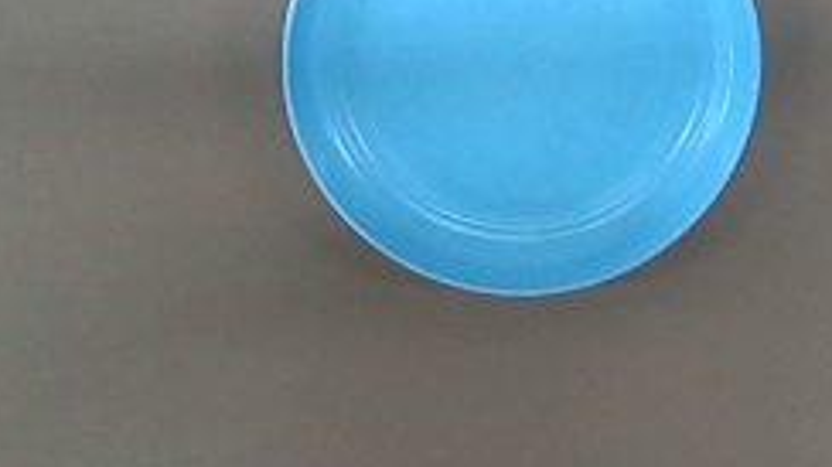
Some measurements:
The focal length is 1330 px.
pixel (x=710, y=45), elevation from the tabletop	0.016 m
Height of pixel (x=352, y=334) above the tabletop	0.000 m
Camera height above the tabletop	0.562 m
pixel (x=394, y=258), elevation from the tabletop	0.024 m
